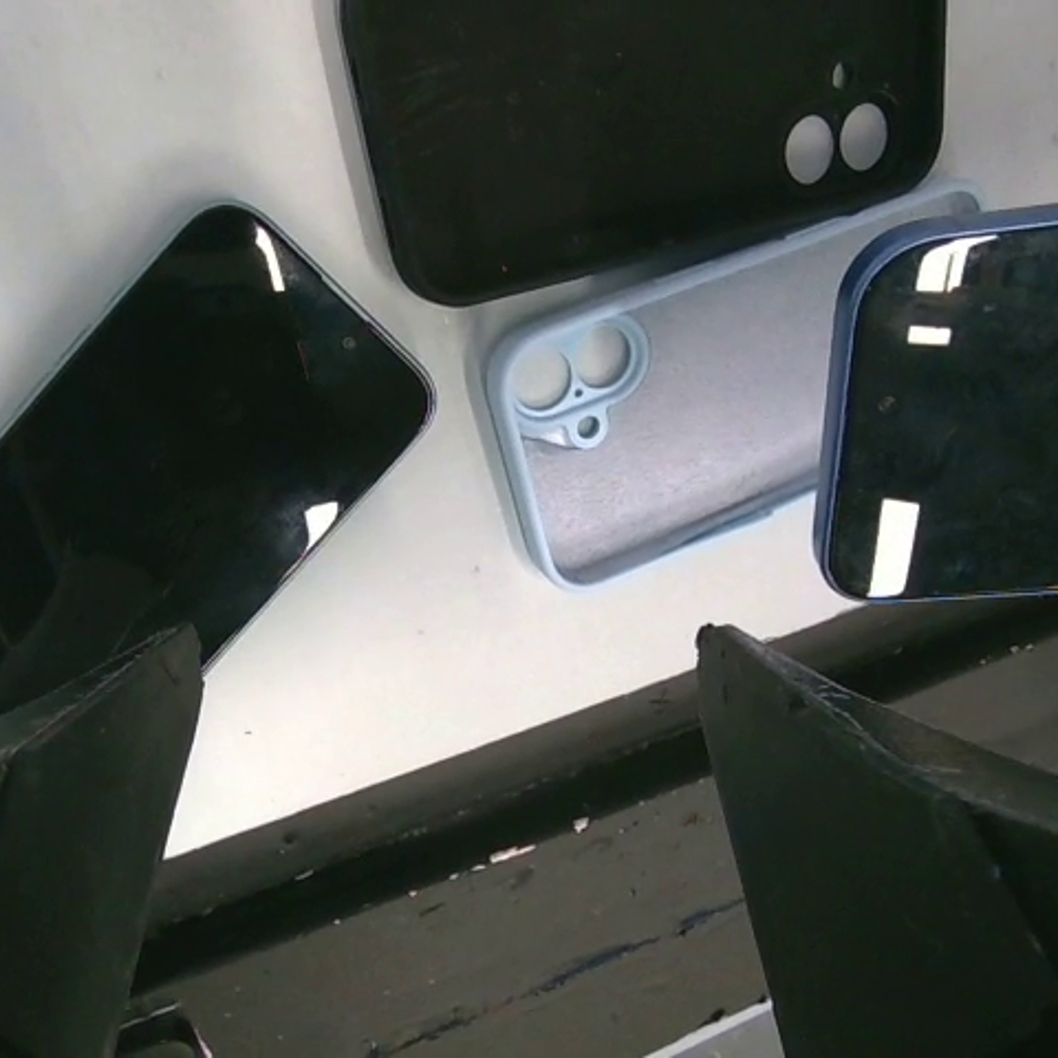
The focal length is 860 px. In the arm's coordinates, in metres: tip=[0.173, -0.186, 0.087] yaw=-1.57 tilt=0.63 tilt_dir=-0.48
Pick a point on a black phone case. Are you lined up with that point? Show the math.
Black phone case: pixel (552, 142)
Spot straight below the gripper: (357, 519)
Gap right in the image ~ 0.051 m
Gap up in the image ~ 0.087 m
Image right, in the arm's axes = (cos(yaw), sin(yaw)) = (cos(-1.57), sin(-1.57)) = (0.001, -1.000)
Image up, in the arm's axes = (-sin(yaw), cos(yaw)) = (1.000, 0.001)
Move = gap right * image right + gap up * image up = 0.051 * (0.001, -1.000) + 0.087 * (1.000, 0.001) = (0.087, -0.051) m
Target = tip + move = (0.173, -0.186) + (0.087, -0.051) = (0.260, -0.237) m
Distance to move = sqrt(0.087**2 + (-0.051)**2) = 0.101 m
Lined up (within 0.02 m)? 0.101 >= 0.02, so no
